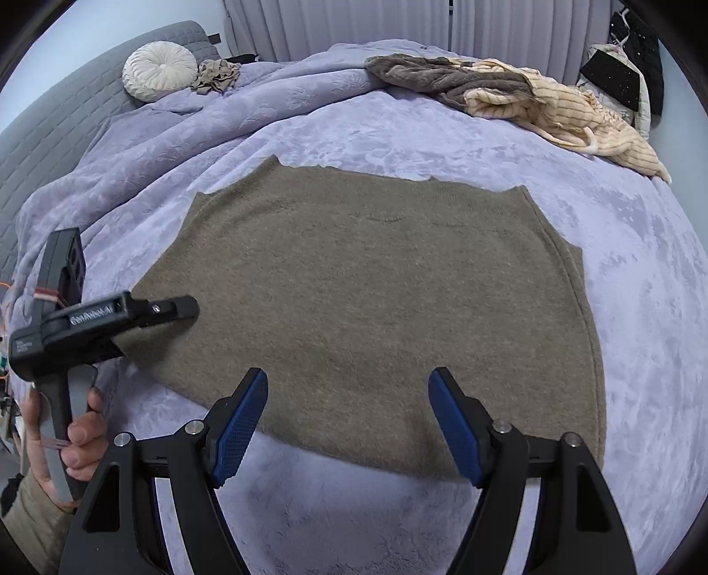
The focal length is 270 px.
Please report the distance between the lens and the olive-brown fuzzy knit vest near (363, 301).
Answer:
20.5 centimeters
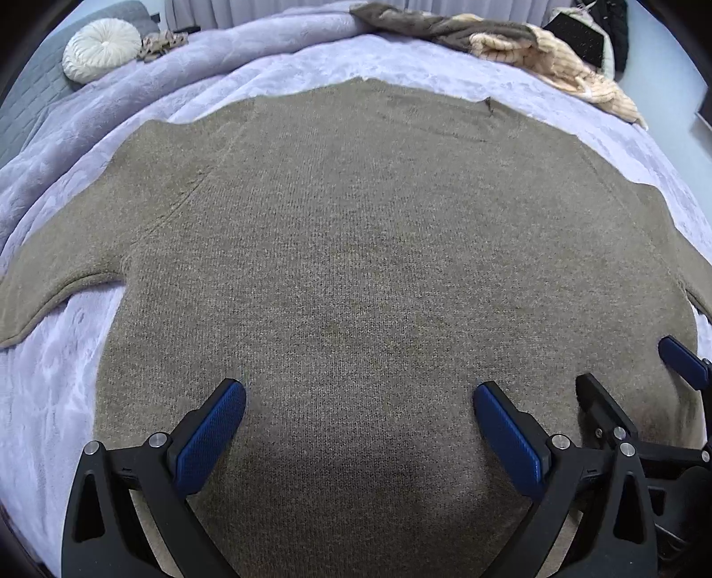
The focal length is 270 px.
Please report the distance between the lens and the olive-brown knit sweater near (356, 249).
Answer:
12.6 centimeters
